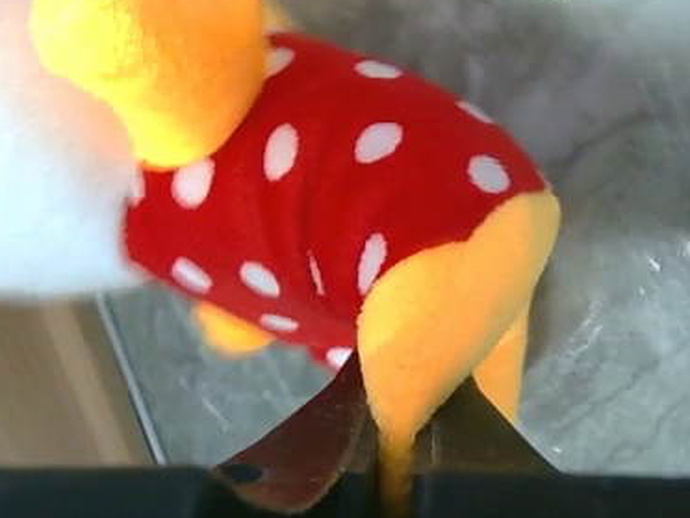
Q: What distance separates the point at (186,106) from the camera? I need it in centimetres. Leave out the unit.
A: 11.3
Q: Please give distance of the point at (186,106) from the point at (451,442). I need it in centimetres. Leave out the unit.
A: 6.4
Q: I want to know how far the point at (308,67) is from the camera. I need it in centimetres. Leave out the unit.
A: 12.3
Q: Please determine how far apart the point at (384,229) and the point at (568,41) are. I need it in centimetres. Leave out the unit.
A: 6.6
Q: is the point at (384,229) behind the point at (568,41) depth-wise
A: No
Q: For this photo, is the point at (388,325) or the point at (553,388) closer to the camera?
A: point at (388,325)
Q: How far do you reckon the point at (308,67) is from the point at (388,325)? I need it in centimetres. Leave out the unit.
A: 4.9
